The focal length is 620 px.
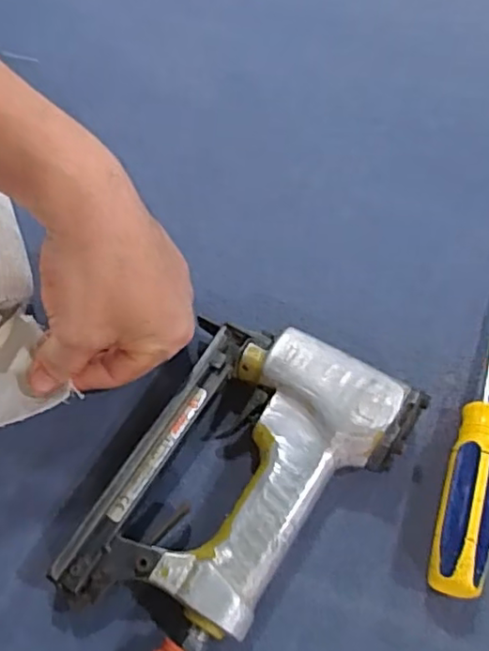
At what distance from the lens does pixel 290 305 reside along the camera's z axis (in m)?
0.420

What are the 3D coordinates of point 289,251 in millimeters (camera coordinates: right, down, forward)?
(31, -50, 444)

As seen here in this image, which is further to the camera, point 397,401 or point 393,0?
point 393,0

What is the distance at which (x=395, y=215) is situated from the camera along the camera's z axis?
46.5 cm

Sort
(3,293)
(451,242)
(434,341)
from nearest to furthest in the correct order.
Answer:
(3,293) → (434,341) → (451,242)

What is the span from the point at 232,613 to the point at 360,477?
115 mm

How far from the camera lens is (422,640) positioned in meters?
0.322

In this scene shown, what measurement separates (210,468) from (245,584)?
77 millimetres

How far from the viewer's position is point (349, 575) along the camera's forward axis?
337mm

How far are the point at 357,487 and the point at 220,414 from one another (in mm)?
92

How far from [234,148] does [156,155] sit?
60 millimetres

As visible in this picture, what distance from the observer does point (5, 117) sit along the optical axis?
26.7 centimetres

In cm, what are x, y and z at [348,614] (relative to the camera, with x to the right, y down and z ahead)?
(5.6, 15.6, 32.6)

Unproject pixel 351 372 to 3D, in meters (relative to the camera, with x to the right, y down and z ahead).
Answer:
(0.060, 0.028, 0.358)

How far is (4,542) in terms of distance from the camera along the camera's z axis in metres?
0.333

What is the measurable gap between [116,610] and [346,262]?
26.9 centimetres

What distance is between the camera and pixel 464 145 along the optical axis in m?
0.500

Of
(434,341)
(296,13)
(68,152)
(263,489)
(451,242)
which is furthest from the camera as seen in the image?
(296,13)

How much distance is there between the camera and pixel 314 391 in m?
0.349

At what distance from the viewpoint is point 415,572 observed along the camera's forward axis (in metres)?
0.341

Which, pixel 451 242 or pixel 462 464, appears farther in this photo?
pixel 451 242

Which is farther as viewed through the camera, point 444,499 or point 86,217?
point 444,499

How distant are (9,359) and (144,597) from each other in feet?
0.544
